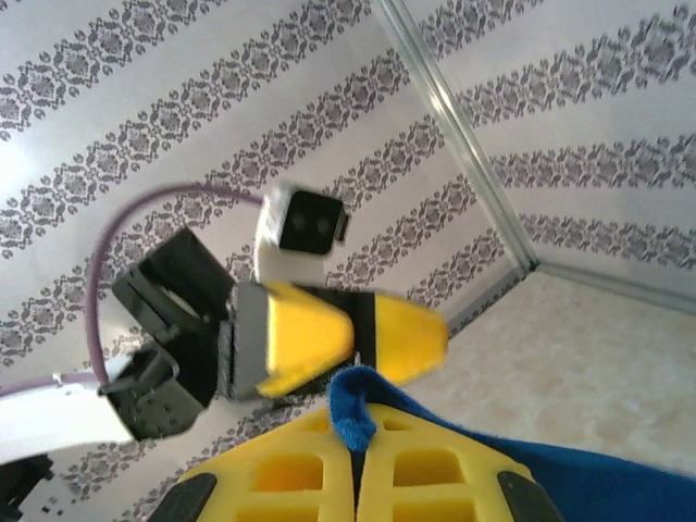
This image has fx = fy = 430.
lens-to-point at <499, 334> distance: 761mm
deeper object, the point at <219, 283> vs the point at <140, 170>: the point at <140, 170>
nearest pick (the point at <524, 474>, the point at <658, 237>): the point at <524, 474>
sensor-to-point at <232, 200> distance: 744mm
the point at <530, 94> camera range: 627mm
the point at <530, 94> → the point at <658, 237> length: 273mm
